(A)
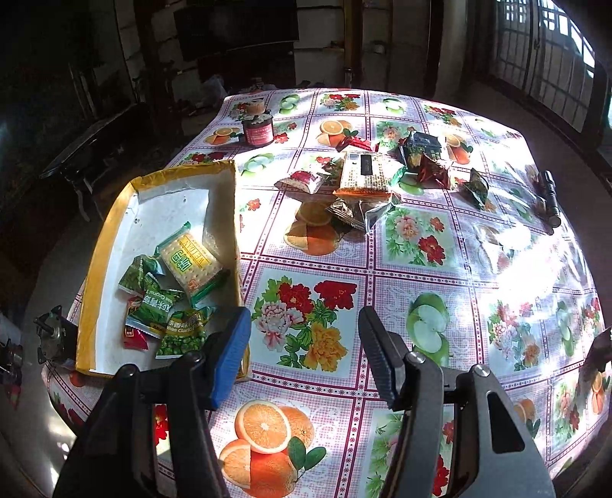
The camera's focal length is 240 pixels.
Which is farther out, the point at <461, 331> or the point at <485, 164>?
The point at <485, 164>.
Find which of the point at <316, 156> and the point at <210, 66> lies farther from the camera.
The point at <210, 66>.
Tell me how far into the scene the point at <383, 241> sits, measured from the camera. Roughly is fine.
258mm.
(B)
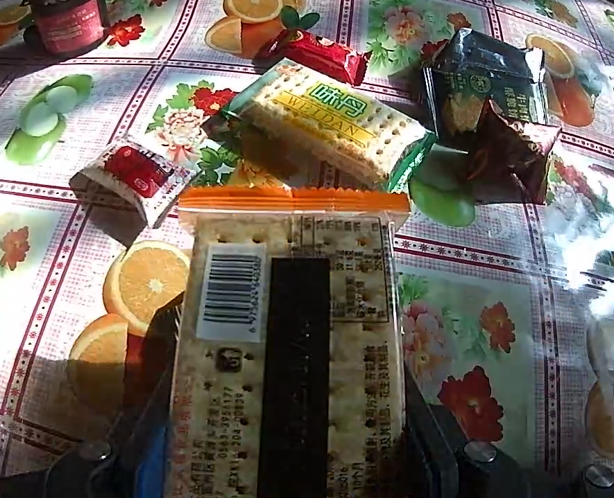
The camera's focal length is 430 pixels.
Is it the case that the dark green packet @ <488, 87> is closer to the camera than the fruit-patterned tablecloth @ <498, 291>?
No.
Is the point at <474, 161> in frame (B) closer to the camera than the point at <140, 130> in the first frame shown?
Yes.
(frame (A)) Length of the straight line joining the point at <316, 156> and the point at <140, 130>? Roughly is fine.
1752mm.
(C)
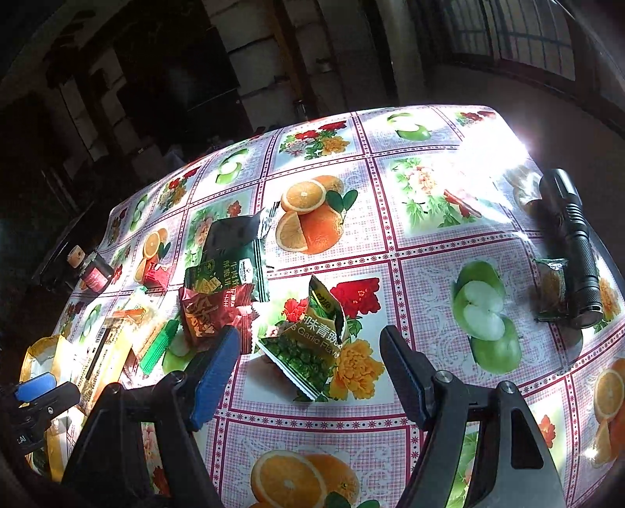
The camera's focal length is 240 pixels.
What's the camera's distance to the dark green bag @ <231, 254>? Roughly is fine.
198mm.
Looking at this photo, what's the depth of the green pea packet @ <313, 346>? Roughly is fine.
136mm.
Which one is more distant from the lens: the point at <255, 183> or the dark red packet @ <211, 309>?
The point at <255, 183>.
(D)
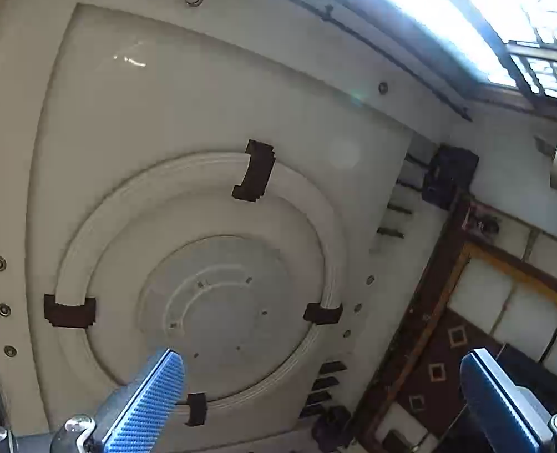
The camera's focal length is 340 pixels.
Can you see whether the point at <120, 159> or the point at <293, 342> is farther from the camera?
The point at <293, 342>.
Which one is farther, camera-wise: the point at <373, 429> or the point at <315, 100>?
The point at <373, 429>.
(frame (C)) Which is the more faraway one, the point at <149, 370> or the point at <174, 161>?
The point at <174, 161>.
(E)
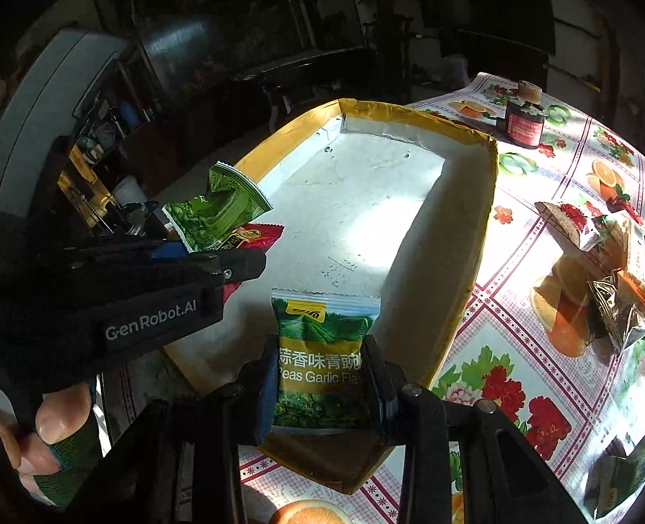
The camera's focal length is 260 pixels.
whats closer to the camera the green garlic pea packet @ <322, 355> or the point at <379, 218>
The green garlic pea packet @ <322, 355>.
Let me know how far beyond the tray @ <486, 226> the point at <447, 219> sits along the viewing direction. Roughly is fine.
58mm.
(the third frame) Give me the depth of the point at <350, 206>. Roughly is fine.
209mm.
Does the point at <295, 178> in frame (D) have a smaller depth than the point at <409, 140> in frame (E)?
No.
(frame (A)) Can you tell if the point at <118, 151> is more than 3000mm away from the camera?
No.
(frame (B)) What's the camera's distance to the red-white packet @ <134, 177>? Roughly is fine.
188mm.
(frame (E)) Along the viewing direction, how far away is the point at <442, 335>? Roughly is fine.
102mm.
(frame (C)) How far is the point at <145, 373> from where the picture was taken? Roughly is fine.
166mm.
